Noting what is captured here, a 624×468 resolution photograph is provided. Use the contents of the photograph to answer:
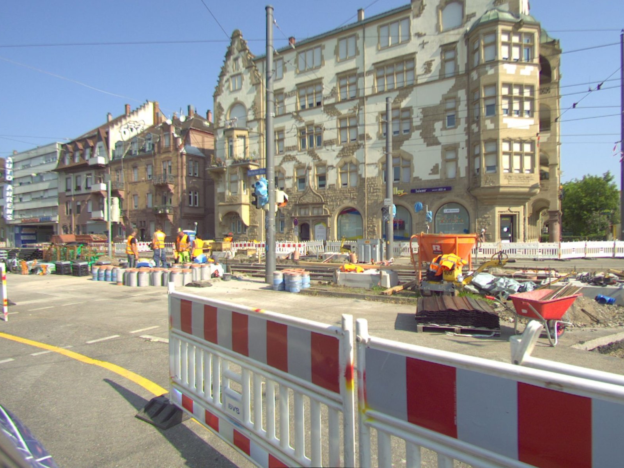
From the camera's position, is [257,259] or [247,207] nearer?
[257,259]

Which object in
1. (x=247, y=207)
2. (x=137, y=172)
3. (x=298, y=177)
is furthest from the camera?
(x=137, y=172)

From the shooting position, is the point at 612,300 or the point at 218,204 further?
the point at 218,204

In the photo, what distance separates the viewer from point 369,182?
31.5 metres

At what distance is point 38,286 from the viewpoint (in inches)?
544

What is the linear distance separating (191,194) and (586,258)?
38.7 meters

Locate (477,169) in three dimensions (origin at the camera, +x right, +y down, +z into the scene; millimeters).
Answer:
(11461, -4305, 26709)

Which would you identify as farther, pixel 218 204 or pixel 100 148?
pixel 100 148

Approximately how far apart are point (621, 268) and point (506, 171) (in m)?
8.50

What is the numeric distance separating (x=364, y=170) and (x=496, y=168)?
10.1m

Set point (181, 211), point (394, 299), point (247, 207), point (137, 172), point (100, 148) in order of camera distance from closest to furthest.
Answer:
point (394, 299) → point (247, 207) → point (181, 211) → point (137, 172) → point (100, 148)

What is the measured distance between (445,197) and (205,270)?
809 inches

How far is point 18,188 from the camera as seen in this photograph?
69679 millimetres

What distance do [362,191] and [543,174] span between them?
1442 centimetres

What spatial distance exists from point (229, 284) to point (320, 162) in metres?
22.7

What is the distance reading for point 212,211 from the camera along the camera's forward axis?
48761 mm

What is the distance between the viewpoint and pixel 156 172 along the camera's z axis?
47.1m

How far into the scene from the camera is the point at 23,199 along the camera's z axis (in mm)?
68531

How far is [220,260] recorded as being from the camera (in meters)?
25.9

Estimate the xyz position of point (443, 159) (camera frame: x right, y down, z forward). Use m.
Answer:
(9.63, -5.30, 28.31)

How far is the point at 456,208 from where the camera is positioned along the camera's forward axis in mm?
28333

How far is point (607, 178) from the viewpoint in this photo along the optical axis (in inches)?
1961

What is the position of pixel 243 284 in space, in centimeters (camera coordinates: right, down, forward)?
(-231, 166, 1319)
